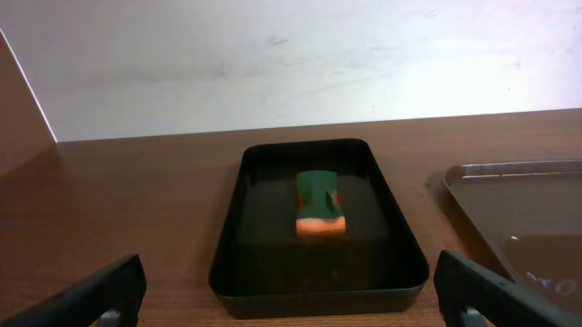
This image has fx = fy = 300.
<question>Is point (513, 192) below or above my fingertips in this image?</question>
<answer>above</answer>
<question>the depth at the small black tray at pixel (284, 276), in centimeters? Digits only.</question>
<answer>29.4</answer>
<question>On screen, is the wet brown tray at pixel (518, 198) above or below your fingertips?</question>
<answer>above</answer>
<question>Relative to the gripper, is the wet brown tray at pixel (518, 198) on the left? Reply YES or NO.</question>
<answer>NO</answer>
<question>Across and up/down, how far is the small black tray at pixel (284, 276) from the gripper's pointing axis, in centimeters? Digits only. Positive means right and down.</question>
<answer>-0.8, 15.8</answer>
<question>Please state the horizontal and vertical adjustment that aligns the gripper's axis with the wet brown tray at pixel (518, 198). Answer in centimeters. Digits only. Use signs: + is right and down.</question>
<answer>28.6, 12.9</answer>
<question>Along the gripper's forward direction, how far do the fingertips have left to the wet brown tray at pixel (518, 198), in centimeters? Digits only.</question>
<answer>24.3</answer>
